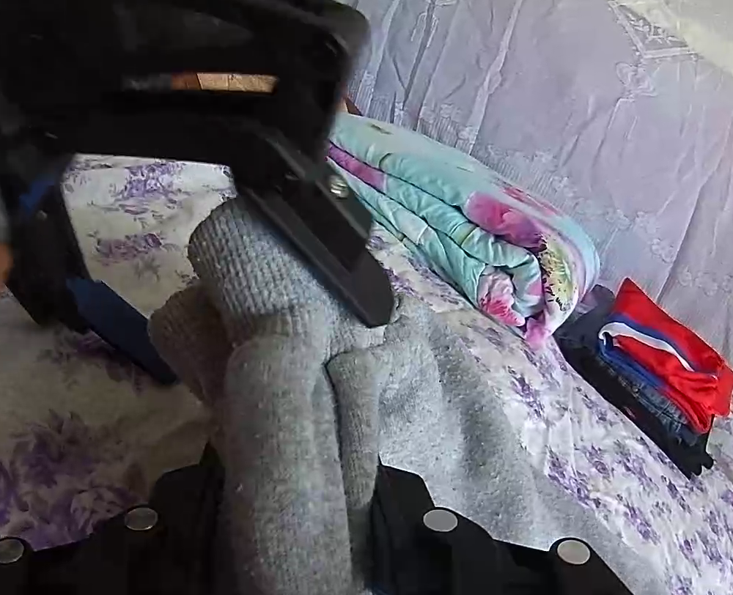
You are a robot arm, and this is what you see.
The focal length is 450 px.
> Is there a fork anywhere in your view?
No, there is no fork.
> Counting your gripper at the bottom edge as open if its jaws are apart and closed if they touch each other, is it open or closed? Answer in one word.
Open
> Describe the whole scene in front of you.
A grey piece of fabric with ribbed edging is bunched up between black gripper jaws at the bottom of the view, with another black gripper-like device reaching in from the upper left. They are over a surface covered with a white sheet with purple flowers. Behind them are a rolled or folded turquoise floral blanket, a stack of folded clothes with a red item on top, and a pale lavender curtain-like backdrop.
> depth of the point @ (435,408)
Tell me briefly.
It's about 169 mm away.
